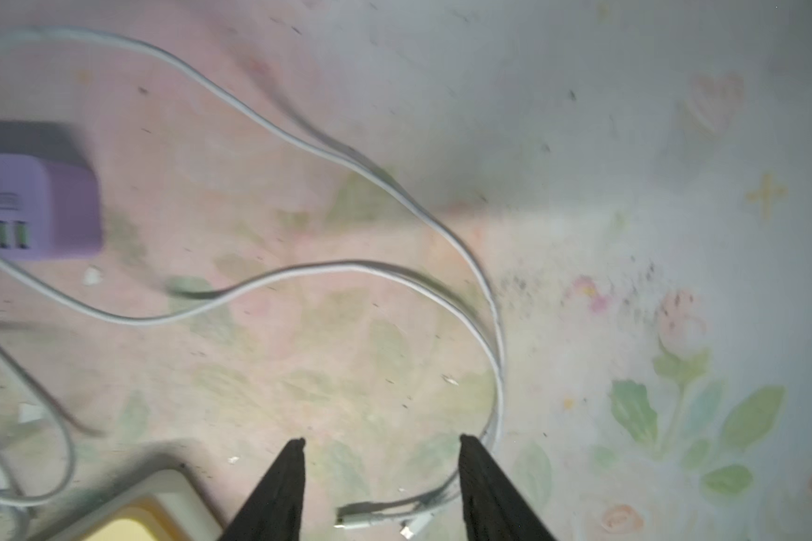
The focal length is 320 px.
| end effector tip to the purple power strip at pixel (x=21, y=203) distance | 207 millimetres. |
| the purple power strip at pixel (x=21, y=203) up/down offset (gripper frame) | 45 millimetres up. |
